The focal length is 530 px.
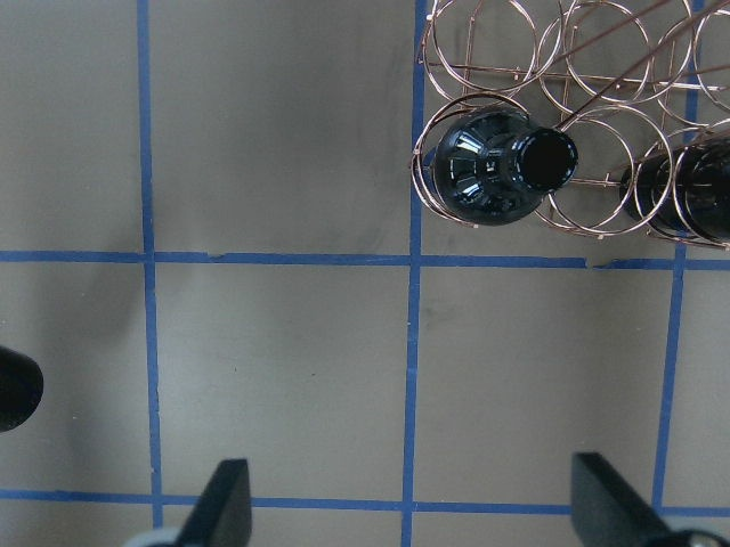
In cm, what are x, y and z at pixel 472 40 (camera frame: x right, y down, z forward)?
(9.2, -20.4, 46.2)

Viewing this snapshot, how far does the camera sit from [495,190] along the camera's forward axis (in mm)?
297

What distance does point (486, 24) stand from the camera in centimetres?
46.1

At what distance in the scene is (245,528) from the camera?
0.141 m

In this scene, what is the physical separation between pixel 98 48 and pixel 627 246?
0.506m

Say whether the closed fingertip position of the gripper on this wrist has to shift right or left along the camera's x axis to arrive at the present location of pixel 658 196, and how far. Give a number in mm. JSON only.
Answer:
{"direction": "right", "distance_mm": 202}

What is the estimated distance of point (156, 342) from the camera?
50.2cm

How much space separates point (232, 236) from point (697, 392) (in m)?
0.457

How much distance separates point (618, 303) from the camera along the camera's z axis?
0.487 meters

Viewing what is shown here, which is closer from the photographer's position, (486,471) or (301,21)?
(301,21)

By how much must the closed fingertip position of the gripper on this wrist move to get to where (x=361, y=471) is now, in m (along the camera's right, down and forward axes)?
(-0.018, 0.133, 0.352)

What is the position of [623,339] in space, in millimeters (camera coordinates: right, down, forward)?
(237, 61, 490)

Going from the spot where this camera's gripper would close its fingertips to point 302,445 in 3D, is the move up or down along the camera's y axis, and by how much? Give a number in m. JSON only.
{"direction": "down", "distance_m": 0.107}

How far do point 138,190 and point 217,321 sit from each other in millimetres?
140

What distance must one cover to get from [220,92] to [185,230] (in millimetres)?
128

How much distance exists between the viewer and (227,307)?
496mm

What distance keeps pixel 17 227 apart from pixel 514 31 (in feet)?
1.589

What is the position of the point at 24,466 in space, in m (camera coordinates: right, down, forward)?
(-0.339, 0.191, 0.521)

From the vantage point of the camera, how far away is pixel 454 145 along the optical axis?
0.314m

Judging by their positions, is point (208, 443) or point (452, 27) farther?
point (208, 443)

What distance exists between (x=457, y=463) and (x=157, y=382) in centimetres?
29.7

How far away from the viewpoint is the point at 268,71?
468 mm

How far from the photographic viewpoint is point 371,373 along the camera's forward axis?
50.0cm

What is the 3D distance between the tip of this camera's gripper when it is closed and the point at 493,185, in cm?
17.9

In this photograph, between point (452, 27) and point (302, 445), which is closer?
point (452, 27)
